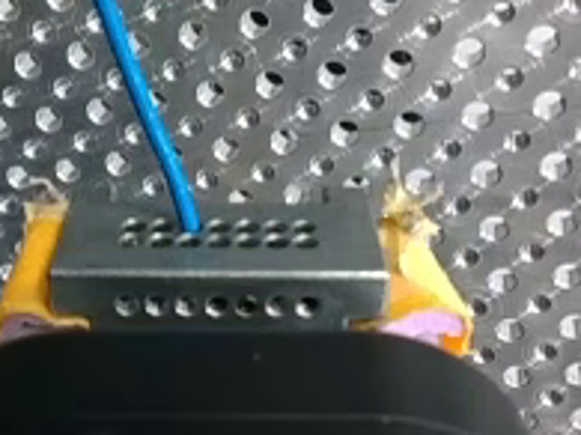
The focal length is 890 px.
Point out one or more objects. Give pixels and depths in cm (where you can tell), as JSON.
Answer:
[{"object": "grey connector", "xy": [213, 257], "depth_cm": 11.3}, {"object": "blue cable", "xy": [108, 10]}]

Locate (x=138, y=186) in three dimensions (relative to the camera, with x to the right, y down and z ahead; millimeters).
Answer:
(-53, -11, 307)

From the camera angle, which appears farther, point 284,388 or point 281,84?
point 281,84

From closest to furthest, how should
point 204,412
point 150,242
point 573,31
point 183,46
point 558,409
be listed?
point 204,412
point 150,242
point 573,31
point 183,46
point 558,409

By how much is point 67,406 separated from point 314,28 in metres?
0.204

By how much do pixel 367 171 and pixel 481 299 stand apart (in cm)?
6.0

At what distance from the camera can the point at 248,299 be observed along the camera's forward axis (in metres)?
0.113

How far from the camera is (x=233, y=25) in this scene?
0.271 meters

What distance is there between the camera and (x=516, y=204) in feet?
0.939

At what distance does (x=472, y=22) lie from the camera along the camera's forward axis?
0.258 metres

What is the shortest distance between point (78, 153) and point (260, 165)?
0.064 meters

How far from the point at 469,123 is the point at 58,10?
0.437ft

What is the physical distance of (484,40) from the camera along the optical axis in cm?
26.0

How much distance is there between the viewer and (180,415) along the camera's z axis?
0.078m

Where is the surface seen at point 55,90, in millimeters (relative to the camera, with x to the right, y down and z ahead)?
(-79, -43, 294)

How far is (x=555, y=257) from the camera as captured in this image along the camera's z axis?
294 mm

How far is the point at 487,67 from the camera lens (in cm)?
26.4

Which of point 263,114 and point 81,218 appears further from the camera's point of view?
point 263,114
